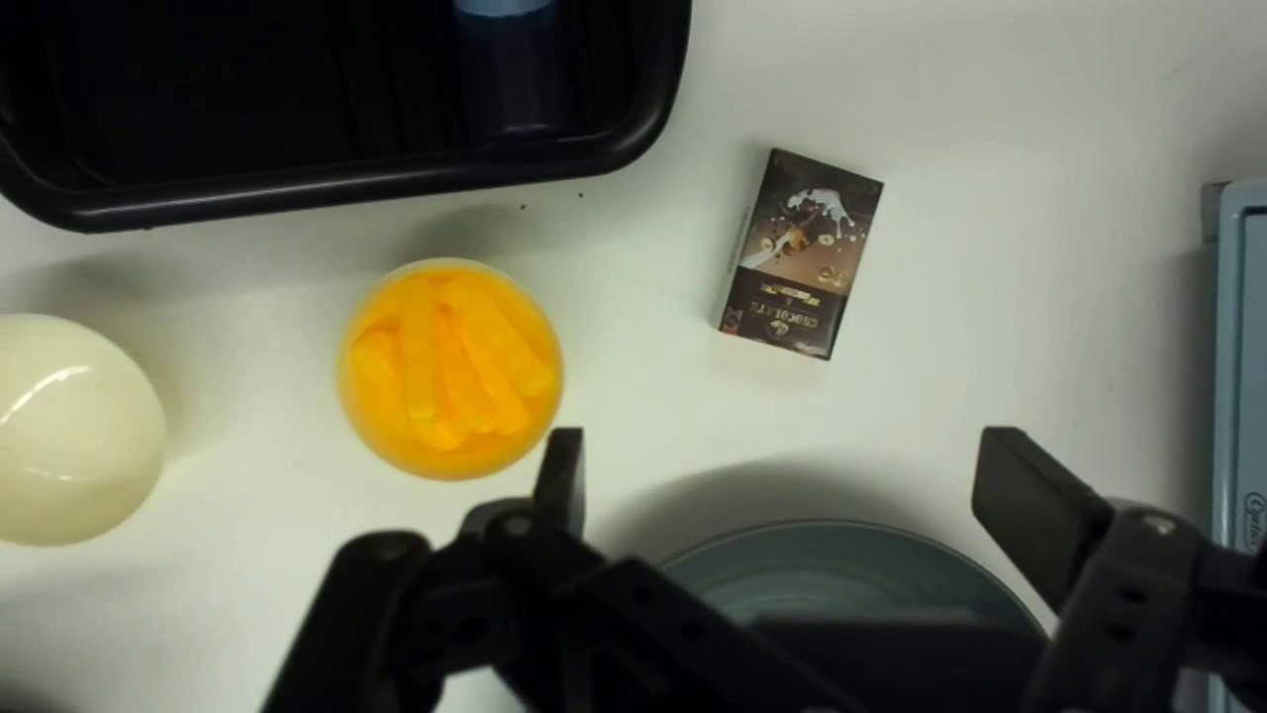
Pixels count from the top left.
I'm curious how wide the chocolate box located at x=802, y=258 is. No need to be exact. Reply in plain English.
Edge to edge, the chocolate box located at x=802, y=258 spans 2 inches.

Tell me the distance between the black tray located at x=396, y=168 and the cup located at x=450, y=370. No need to be exact. Reply in plain English.
Measured in 3D, the distance from the black tray located at x=396, y=168 to the cup located at x=450, y=370 is 3 inches.

Please estimate how far the cream bowl located at x=69, y=437 lies from the chocolate box located at x=802, y=258. No need to be exact. Reply in plain English.
Between the cream bowl located at x=69, y=437 and the chocolate box located at x=802, y=258, the distance is 11 inches.

Is it the black tray located at x=396, y=168 or the chocolate box located at x=802, y=258 that's farther from the camera? Reply in plain English.
Of the black tray located at x=396, y=168 and the chocolate box located at x=802, y=258, the more remote from the camera is the chocolate box.

